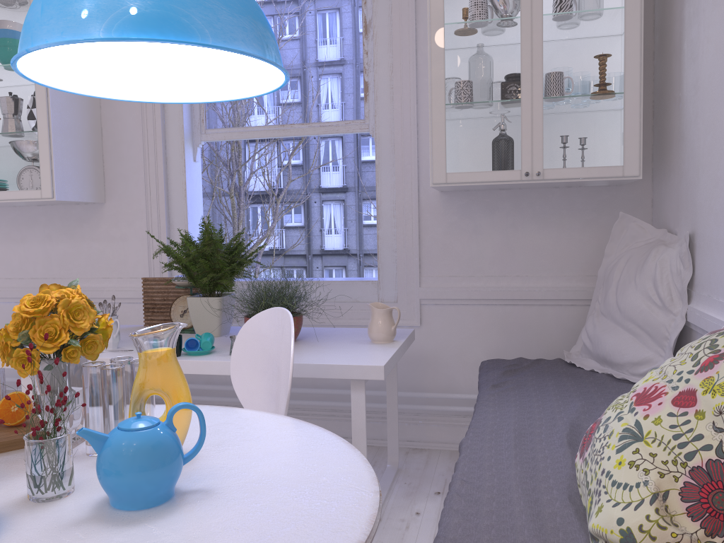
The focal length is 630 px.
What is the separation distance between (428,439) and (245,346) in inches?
55.2

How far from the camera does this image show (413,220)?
119 inches

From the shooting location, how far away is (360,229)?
6.51 m

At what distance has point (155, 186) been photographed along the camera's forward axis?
3303 mm

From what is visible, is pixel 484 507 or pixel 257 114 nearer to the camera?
pixel 484 507

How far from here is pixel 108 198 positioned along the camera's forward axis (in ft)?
11.1

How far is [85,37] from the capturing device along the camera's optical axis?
110cm

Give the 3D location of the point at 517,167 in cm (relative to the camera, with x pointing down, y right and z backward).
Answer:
(-42, 63, -252)

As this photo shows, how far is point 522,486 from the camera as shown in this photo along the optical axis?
4.61 ft

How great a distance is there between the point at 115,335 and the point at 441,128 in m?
1.54

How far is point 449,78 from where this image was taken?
2552 mm

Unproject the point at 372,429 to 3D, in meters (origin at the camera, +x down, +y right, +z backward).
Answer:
(0.79, 0.05, -3.13)

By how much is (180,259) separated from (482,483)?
1.66m

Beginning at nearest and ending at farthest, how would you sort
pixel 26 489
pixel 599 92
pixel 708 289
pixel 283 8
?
pixel 26 489 < pixel 708 289 < pixel 599 92 < pixel 283 8

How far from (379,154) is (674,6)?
4.50 ft

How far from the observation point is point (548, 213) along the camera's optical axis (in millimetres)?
2884

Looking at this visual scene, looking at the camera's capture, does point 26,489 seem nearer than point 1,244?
Yes

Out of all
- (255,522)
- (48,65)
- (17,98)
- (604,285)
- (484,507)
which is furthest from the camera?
(17,98)

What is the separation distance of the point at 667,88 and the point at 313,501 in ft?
7.45

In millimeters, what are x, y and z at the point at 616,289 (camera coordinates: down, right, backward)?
(72, 1020, -2515)

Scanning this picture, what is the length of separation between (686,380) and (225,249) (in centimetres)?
206

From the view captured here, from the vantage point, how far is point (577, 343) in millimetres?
2794

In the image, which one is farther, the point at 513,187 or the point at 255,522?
the point at 513,187
